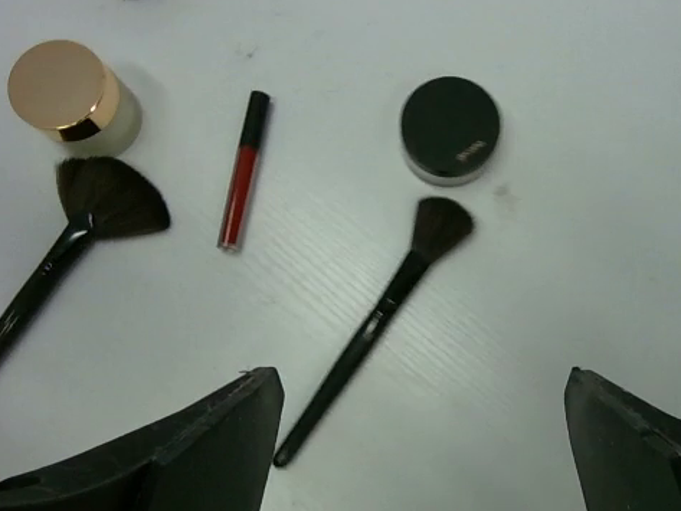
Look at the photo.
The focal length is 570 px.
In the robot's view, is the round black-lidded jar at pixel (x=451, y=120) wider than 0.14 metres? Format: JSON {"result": false}
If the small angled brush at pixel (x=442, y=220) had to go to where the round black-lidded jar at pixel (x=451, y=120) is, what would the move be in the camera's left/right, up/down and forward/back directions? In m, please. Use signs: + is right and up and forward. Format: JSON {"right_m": 0.005, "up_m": 0.060, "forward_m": -0.005}
